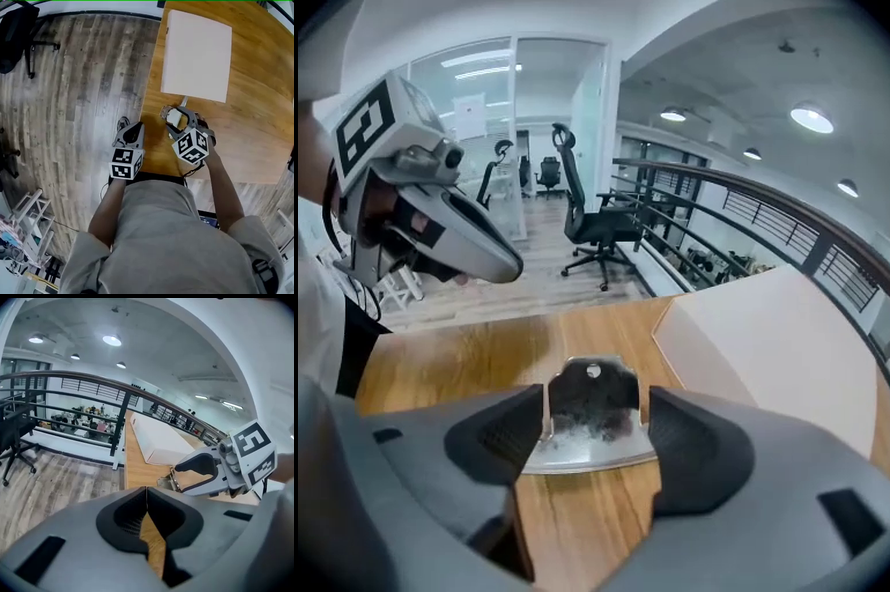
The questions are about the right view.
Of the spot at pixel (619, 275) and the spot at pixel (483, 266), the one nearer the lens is the spot at pixel (483, 266).
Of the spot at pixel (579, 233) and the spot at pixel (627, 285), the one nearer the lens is the spot at pixel (579, 233).
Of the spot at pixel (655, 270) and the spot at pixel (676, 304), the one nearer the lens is the spot at pixel (676, 304).
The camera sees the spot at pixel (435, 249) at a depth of 9 cm.
